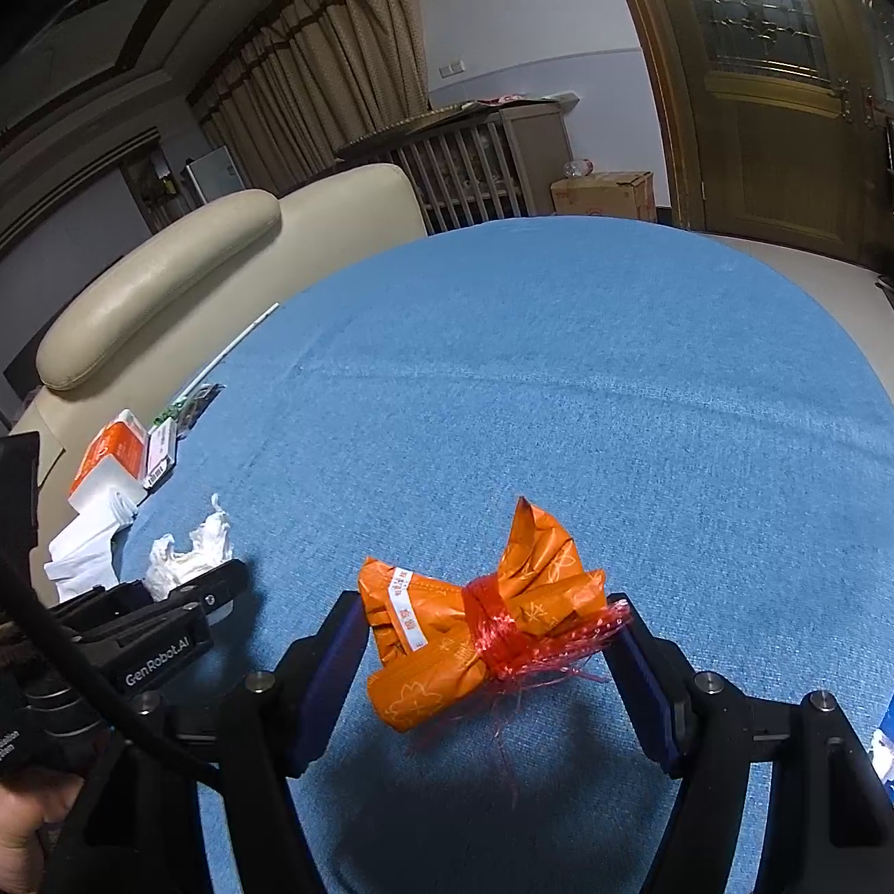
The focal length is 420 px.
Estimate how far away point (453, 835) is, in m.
0.121
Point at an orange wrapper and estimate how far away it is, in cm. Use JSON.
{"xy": [538, 613], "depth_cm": 10.0}
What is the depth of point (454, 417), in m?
0.284
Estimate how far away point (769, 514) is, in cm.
17.1
